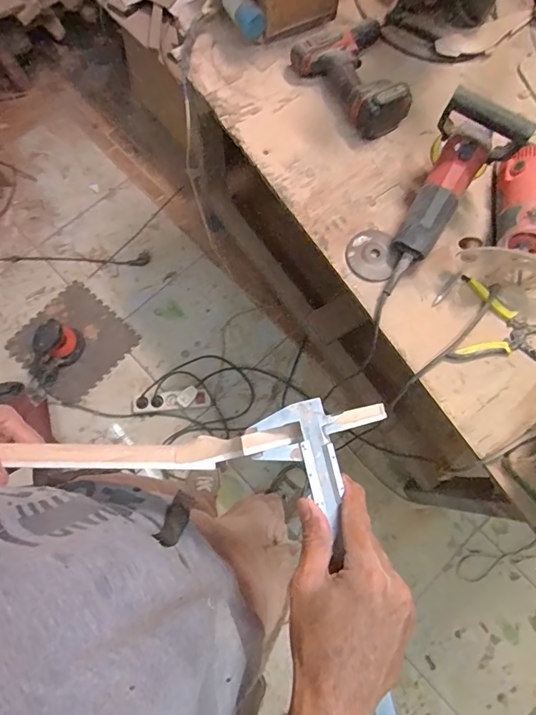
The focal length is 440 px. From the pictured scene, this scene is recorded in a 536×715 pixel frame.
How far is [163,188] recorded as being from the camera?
153.7 centimetres

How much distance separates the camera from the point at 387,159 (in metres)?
0.768

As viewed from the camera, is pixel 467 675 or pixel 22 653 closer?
pixel 22 653

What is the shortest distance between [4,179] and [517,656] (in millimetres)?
2149

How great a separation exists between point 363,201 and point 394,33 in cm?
34.5

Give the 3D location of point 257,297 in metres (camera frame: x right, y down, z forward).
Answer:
(-0.033, -0.195, 1.435)

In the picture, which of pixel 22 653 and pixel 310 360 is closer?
pixel 22 653

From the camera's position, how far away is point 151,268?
57.58 inches

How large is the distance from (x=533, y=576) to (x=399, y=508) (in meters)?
0.408

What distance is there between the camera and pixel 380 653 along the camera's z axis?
294 millimetres

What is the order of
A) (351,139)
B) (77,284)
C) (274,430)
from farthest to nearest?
(77,284), (351,139), (274,430)

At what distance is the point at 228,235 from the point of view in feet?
4.722

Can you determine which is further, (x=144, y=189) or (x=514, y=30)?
(x=144, y=189)

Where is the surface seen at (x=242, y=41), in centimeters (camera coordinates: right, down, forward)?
(-4.6, -58.1, 81.8)

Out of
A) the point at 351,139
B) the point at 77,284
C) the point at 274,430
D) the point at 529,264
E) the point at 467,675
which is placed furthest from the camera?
the point at 77,284

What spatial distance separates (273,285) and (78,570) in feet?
3.962

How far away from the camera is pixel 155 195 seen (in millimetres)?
1524

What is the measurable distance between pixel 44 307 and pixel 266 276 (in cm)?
71.1

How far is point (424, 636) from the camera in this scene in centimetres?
120.1

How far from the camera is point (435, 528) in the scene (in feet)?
4.180

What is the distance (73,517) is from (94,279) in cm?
122.8

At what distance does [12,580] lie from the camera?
245 mm

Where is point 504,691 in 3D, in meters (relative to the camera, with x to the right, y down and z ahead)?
(0.630, 0.889, 1.177)
